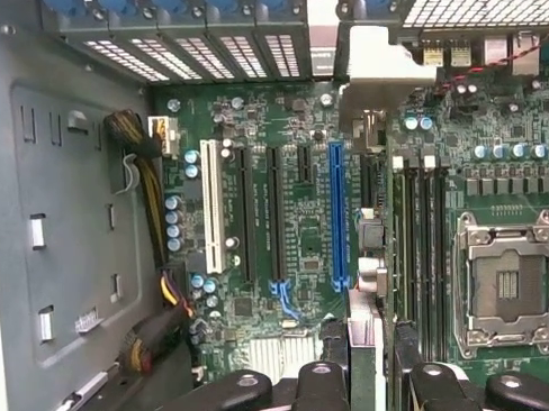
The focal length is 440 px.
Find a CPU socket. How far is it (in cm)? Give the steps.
Pixel: (506, 264)
Edge pixels: (505, 225), (509, 345)
Apparent size = sqrt((509 - 505)^2 + (345 - 225)^2) = 120 px
Physical size: about 8.4 cm
Depth = focal length * physical size / apparent size = 440 * 8.4 / 120 = 30.8 cm
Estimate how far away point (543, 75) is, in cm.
29.7
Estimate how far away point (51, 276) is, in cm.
18.3
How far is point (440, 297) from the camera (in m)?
0.302
